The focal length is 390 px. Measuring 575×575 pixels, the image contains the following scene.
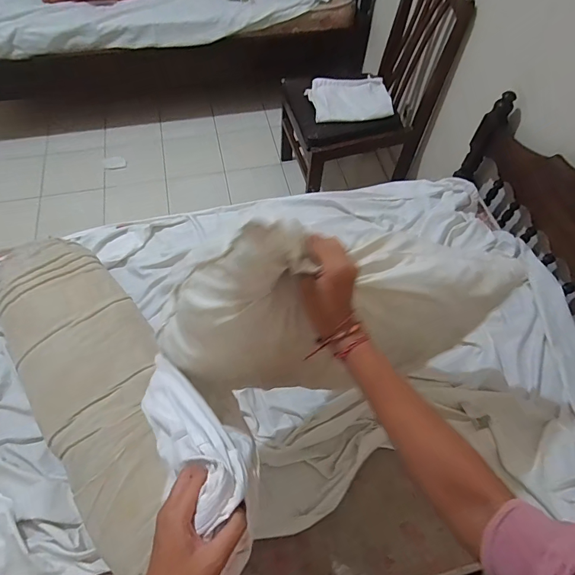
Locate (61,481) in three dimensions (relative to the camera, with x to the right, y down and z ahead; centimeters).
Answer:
(-46.6, 40.0, 80.0)

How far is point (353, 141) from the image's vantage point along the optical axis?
162.5 centimetres

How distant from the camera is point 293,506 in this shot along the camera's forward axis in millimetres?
787

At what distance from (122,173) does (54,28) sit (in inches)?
25.71

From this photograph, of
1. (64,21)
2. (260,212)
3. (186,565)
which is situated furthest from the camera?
(64,21)

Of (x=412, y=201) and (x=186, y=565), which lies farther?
(x=412, y=201)

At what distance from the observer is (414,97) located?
5.407ft

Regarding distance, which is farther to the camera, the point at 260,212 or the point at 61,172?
the point at 61,172

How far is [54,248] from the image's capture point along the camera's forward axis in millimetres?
940

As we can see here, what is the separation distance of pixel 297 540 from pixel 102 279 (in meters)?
0.723

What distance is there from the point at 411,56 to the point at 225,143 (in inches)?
40.68

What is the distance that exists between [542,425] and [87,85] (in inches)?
91.87

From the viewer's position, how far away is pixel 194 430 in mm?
434

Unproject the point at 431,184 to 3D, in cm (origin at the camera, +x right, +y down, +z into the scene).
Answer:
(45.8, -32.6, 123.1)

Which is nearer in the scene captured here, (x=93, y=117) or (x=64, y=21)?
(x=64, y=21)

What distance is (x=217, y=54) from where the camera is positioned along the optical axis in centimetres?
201.7

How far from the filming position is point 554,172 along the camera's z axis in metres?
1.021

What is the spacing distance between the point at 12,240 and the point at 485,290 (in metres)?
1.918

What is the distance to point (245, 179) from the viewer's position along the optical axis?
2.022m

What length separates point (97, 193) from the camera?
6.327 ft

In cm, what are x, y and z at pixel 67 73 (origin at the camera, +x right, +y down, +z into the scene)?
(-106.3, -103.4, 187.2)

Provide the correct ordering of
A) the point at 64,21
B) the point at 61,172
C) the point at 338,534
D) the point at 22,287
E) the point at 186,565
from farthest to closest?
the point at 61,172
the point at 64,21
the point at 22,287
the point at 338,534
the point at 186,565

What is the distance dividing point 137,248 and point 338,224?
60.2cm
